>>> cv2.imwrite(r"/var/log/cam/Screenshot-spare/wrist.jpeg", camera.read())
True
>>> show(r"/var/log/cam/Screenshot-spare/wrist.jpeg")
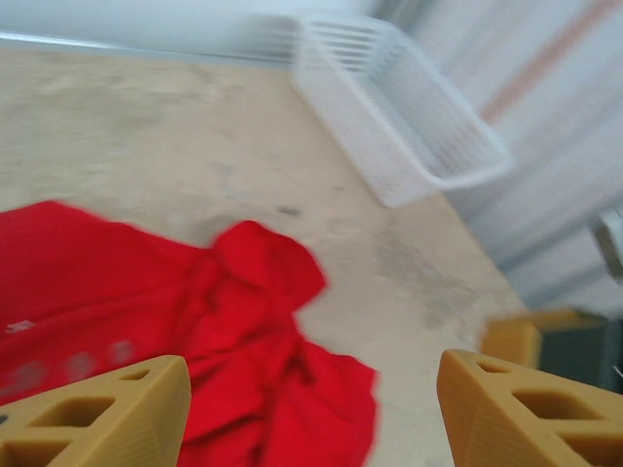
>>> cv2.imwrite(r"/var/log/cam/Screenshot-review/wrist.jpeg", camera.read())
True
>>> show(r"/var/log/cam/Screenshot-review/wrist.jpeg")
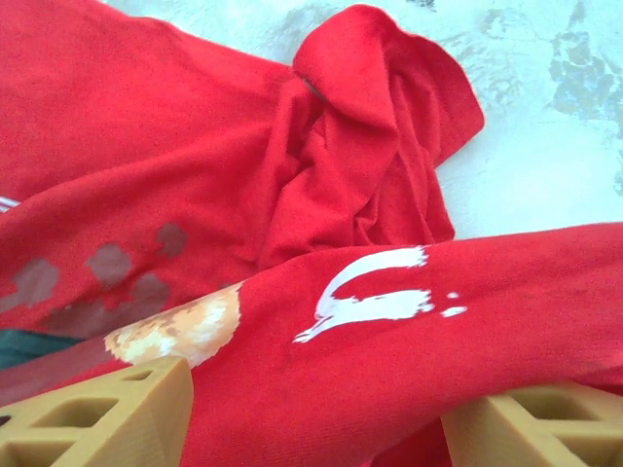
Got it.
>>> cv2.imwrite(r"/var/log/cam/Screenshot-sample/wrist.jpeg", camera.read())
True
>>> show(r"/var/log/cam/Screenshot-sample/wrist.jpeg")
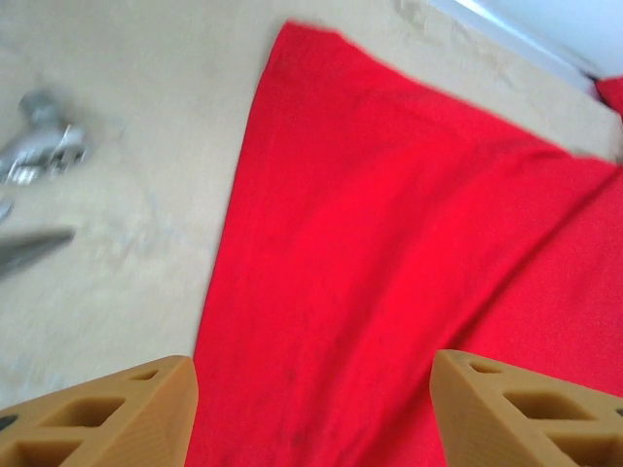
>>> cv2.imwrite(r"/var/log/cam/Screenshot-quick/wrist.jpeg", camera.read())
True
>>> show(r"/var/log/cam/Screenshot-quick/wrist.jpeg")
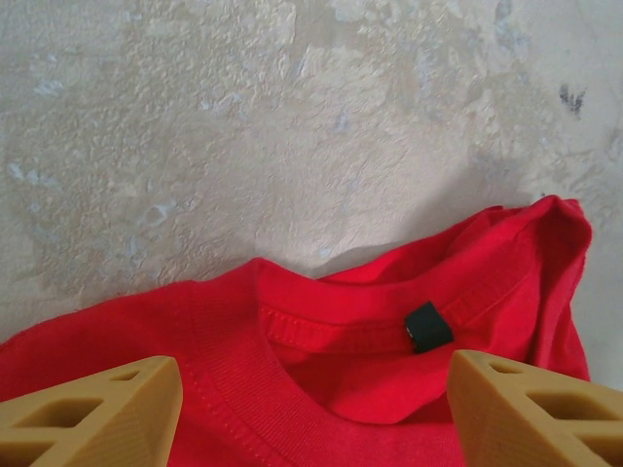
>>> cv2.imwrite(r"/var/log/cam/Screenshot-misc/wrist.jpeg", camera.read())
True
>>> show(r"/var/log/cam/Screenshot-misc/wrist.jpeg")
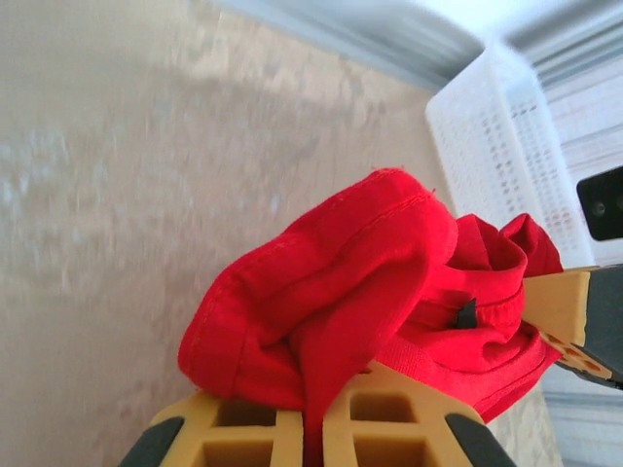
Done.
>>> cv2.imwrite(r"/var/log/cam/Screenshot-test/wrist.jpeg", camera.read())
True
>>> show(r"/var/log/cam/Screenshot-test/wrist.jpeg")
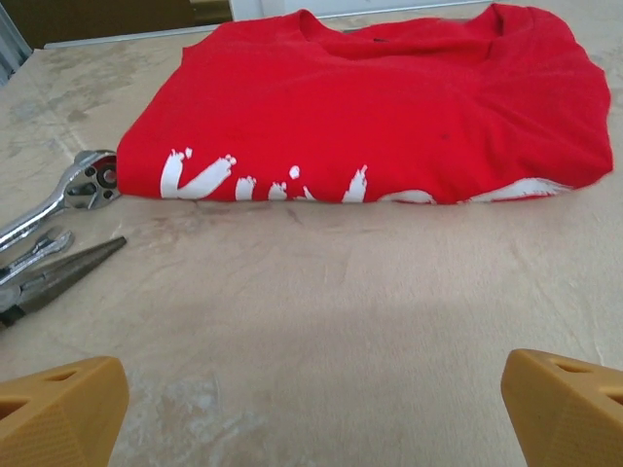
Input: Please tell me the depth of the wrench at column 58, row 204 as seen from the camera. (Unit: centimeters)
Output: 20.7 centimetres or so.
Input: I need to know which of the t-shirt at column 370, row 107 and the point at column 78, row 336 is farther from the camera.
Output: It's the t-shirt at column 370, row 107.
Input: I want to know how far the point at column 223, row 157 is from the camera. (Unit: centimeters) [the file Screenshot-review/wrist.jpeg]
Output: 19.4 centimetres.
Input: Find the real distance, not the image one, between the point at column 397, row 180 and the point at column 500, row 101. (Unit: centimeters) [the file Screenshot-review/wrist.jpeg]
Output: Looks like 13.3 centimetres.
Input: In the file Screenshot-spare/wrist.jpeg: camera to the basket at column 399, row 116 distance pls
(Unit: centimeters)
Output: I'd say 71.5 centimetres.
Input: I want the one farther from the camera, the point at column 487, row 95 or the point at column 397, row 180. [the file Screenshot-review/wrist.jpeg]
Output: Probably the point at column 487, row 95.
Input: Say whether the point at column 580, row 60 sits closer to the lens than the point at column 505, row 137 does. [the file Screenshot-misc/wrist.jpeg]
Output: No.
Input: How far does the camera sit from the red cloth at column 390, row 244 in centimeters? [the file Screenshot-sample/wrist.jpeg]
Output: That's 26.6 centimetres.
